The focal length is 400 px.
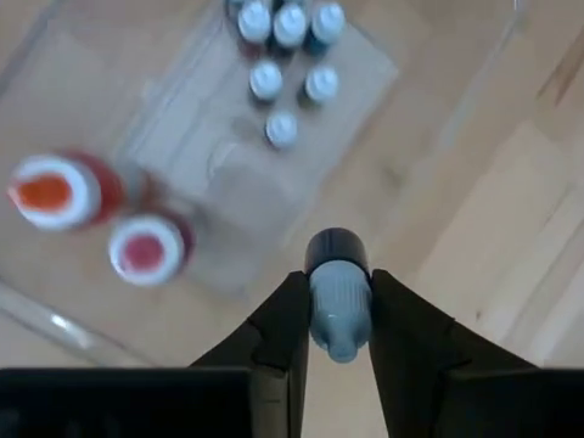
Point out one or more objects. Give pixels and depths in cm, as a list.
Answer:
- tiny food coloring bottle (336,292): 9.1 cm

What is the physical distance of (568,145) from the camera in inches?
11.27

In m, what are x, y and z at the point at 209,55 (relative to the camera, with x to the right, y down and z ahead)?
(-0.051, -0.103, 0.249)

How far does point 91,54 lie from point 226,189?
4.48 inches

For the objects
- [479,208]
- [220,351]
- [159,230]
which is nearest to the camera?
[220,351]

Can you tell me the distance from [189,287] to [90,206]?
11.3 cm

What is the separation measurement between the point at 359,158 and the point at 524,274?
0.511 ft

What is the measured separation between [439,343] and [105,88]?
0.247 m

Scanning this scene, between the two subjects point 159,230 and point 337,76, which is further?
point 337,76

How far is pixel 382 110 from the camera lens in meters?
0.265

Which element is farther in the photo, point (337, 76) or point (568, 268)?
point (568, 268)

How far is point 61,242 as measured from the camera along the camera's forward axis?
247 millimetres

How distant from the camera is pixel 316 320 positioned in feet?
0.294

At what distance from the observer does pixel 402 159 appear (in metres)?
0.270

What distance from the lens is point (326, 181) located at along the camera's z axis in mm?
264

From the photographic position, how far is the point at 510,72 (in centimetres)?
27.6

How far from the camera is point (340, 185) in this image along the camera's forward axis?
26.6 centimetres

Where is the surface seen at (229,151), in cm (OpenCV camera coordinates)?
(-4.0, -4.3, 25.5)
